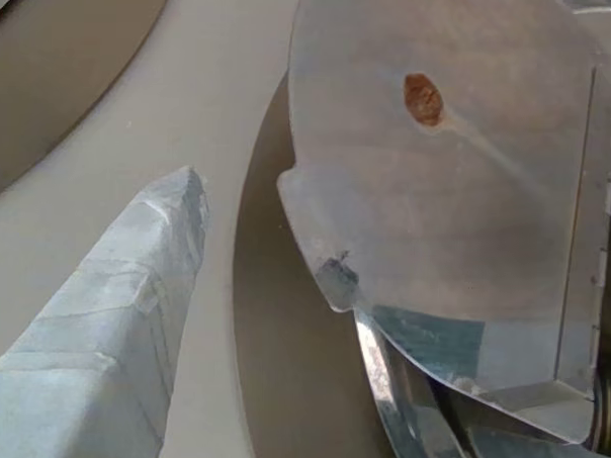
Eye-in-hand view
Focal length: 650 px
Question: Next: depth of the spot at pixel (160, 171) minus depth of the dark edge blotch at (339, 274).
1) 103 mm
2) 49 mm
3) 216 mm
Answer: 2) 49 mm

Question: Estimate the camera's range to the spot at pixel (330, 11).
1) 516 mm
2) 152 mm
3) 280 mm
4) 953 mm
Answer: 2) 152 mm

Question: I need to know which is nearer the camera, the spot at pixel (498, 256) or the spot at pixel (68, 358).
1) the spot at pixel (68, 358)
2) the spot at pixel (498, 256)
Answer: 1) the spot at pixel (68, 358)

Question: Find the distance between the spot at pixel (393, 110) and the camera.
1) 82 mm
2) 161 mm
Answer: 2) 161 mm

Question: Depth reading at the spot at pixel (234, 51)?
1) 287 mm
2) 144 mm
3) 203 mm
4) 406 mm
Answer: 3) 203 mm

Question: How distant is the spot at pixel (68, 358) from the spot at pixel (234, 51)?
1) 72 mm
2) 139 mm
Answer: 2) 139 mm

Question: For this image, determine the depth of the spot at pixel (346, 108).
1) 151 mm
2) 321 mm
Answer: 1) 151 mm

